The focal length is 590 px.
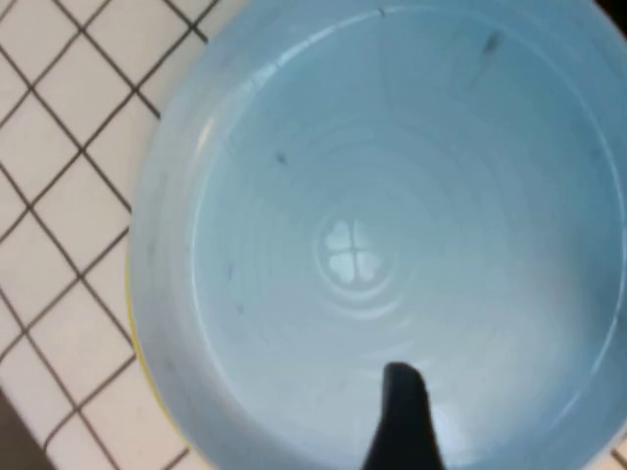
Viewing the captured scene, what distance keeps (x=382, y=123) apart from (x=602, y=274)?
105 millimetres

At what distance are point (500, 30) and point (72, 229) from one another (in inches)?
8.86

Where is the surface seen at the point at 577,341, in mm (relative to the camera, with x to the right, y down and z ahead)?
(101, 37, 221)

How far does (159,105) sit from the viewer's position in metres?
0.296

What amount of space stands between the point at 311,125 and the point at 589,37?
114 mm

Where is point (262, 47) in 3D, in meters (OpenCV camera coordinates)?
(-0.020, -0.088, 0.269)

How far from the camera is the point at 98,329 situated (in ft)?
1.012

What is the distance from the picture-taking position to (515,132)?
0.236m

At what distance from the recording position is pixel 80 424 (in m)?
0.310

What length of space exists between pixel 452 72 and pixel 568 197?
68 mm

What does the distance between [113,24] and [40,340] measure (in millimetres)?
171

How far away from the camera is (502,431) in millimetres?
232

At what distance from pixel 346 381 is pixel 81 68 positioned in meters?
0.210

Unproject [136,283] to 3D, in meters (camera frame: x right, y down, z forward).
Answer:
(-0.080, 0.020, 0.281)

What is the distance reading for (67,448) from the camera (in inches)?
12.25

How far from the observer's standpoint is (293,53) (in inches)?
10.61

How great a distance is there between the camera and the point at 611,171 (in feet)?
0.721

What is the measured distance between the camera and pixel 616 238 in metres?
0.218
